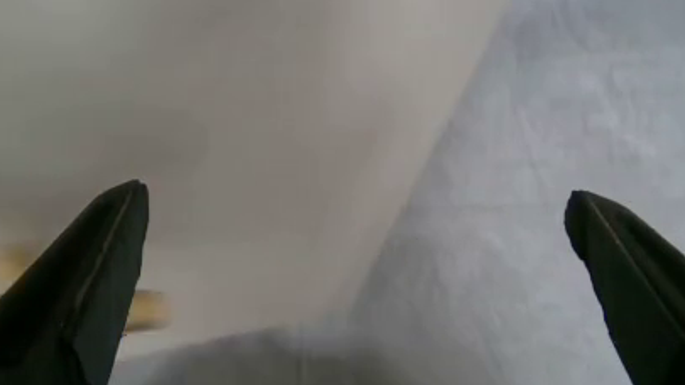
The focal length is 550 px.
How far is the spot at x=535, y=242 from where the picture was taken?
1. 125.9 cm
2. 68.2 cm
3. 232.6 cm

2

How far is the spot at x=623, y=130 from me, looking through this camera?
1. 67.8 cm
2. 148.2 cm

1

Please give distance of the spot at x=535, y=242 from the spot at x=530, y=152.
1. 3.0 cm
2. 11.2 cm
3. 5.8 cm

2

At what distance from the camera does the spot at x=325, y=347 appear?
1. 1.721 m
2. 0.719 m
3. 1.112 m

2

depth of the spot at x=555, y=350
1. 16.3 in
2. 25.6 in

2

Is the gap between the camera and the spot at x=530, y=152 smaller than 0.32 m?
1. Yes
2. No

2

